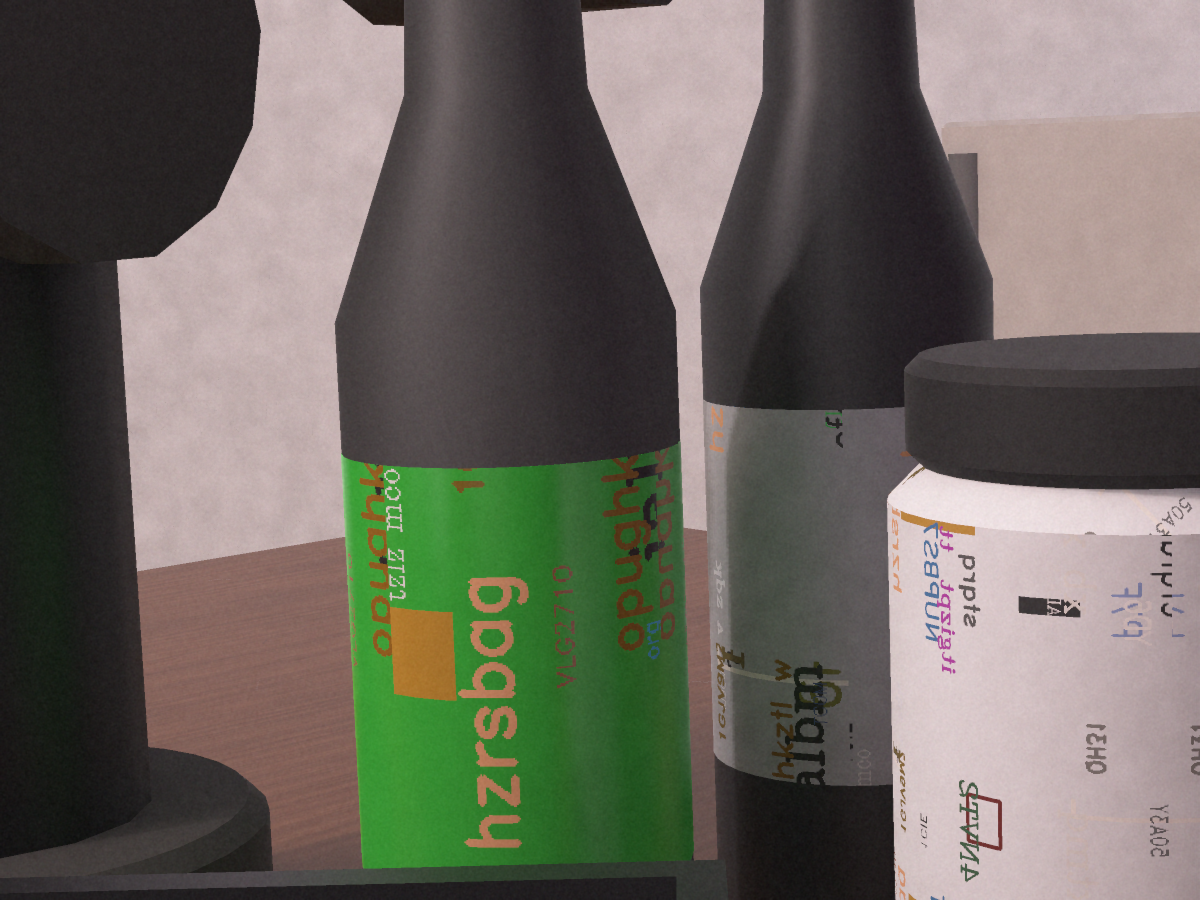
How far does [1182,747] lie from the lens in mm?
273

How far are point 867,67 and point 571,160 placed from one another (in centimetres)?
9.0

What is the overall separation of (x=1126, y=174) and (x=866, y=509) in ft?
5.568

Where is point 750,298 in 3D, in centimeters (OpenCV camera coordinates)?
(3.0, -3.0, 43.2)

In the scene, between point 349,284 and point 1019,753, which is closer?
point 1019,753

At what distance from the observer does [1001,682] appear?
280mm

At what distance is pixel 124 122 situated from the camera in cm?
41.8

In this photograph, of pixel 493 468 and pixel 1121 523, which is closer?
pixel 1121 523

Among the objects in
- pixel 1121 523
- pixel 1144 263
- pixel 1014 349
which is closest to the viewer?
pixel 1121 523

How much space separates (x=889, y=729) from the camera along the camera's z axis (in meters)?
0.434

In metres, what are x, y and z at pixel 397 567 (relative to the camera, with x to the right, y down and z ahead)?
(-0.034, 0.020, 0.370)

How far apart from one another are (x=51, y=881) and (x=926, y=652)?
12.7cm

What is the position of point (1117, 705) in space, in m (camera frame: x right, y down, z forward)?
(0.064, 0.032, 0.273)

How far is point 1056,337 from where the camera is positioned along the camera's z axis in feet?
1.062

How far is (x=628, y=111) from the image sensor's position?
8.487 feet

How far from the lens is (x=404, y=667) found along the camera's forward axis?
371 mm

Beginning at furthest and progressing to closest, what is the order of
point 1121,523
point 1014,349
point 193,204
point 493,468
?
point 193,204 > point 493,468 > point 1014,349 > point 1121,523

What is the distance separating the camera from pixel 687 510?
262.7 centimetres

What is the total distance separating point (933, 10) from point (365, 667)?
7.135 ft

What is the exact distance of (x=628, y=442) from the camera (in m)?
0.369

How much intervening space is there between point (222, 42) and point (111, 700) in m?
0.134

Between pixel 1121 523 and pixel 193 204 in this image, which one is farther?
pixel 193 204

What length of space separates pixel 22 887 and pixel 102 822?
0.134 metres
